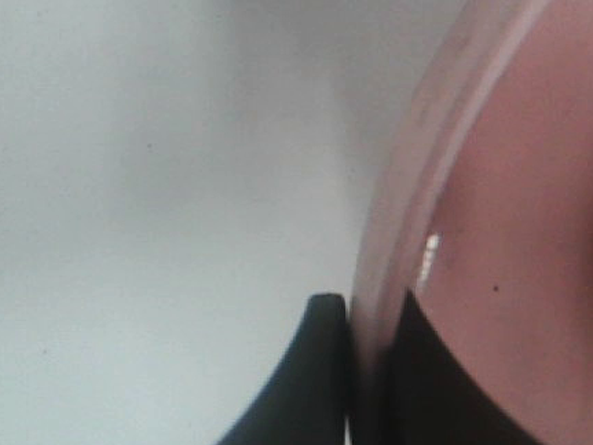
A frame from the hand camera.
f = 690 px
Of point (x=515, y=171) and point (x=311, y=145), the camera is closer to point (x=515, y=171).
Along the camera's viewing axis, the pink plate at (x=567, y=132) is 130 millimeters out.
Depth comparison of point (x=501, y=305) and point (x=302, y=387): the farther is point (x=501, y=305).
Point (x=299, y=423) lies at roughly 79 millimeters from the camera.
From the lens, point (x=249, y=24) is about 171 millimeters away.
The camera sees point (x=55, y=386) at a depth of 187 millimeters.
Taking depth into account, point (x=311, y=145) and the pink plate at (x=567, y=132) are 75 millimeters apart.
